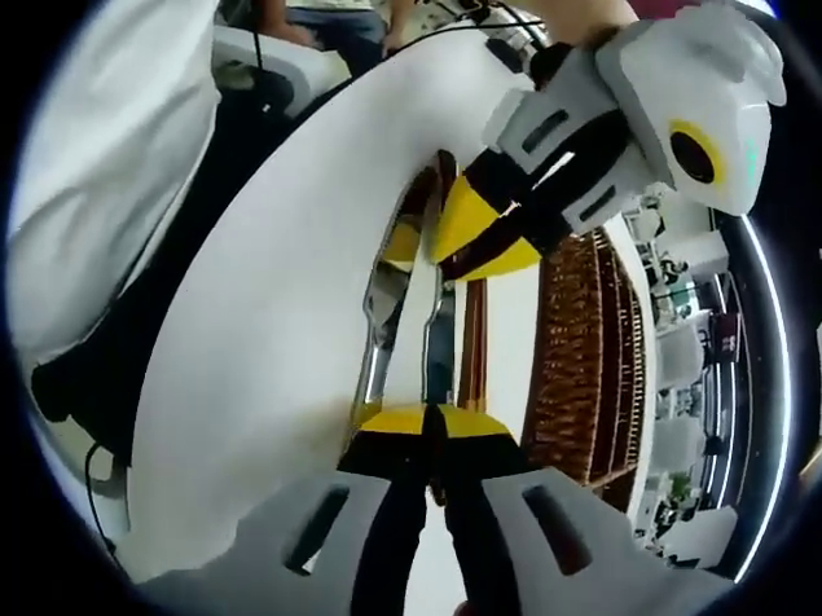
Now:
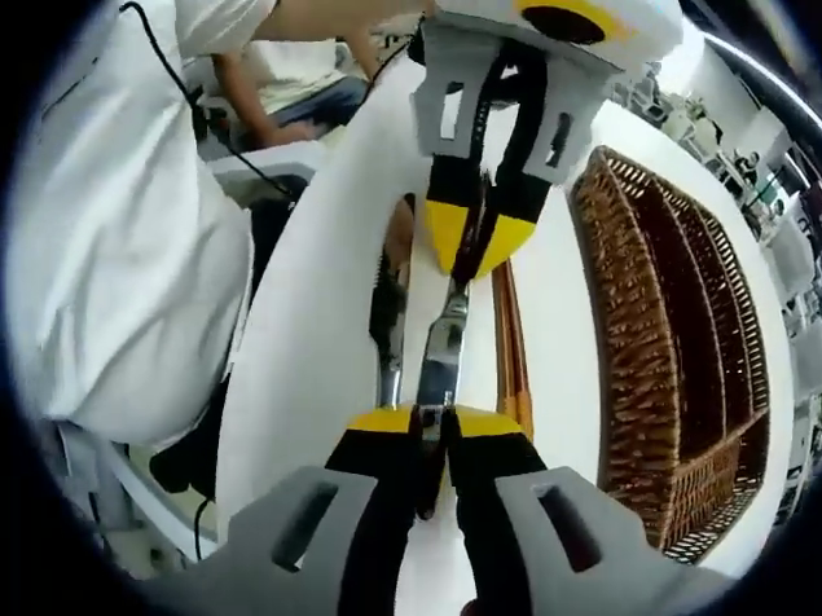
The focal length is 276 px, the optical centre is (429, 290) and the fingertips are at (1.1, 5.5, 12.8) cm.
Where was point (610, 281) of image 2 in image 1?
[557, 322]
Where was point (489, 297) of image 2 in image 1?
[463, 299]
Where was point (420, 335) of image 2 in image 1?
[407, 322]
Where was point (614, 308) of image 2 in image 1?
[553, 346]
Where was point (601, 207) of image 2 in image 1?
[569, 259]
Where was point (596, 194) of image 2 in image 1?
[569, 245]
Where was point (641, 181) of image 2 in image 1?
[600, 249]
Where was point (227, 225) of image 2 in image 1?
[202, 96]
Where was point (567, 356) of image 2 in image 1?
[511, 374]
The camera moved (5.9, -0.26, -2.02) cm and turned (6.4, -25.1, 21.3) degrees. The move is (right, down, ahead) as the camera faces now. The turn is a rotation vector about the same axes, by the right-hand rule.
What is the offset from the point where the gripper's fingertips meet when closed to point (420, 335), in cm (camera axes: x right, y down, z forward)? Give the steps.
Match in image 1: (407, 322)
Lens distortion: small
Corrected for the turn = (407, 322) rotated by (-6.4, 25.1, -21.3) degrees = (552, 340)
Shift in x = 552 - 420 = 132 px
Pixels from centre = 552 - 429 = 123 px
Depth = (focal length * move right - pixels from centre * move ahead) / shift = (276 * 5.9 - 123 * (-2.02)) / 132 = (1628.4 - (-248.46)) / 132 = 1876.86 / 132 = 14.2 cm
Right of the camera = (x - centre x) * depth / focal length = (420 - 429) * 14.2 / 276 = -0.5 cm
Down from the camera = (y - centre y) * depth / focal length = (335 - 290) * 14.2 / 276 = 2.3 cm
Offset = (right, down, depth) - fingertips = (-0.5, 2.3, 14.2) - (1.1, 5.5, 12.8) = (-1.6, -3.2, 1.4) cm
Is that point where the fingertips would close? no
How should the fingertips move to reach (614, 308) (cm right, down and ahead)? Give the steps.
Match in image 1: (553, 346)
Lens distortion: large, but it mostly cancels out here
Corrected for the turn = (553, 346) rotated by (-6.4, 25.1, -21.3) degrees = (782, 308)
Shift in x = 782 - 614 = 168 px
Pixels from centre = 782 - 429 = 353 px
Depth = (focal length * move right - pixels from centre * move ahead) / shift = (276 * 5.9 - 353 * (-2.02)) / 168 = (1628.4 - (-713.06)) / 168 = 2341.46 / 168 = 13.9 cm
Right of the camera ≈ 11.2 cm
Down from the camera ≈ 1.1 cm
Offset = (right, down, depth) - fingertips = (11.2, 1.1, 13.9) - (1.1, 5.5, 12.8) = (10.1, -4.4, 1.1) cm
Is that point where the fingertips would close? no
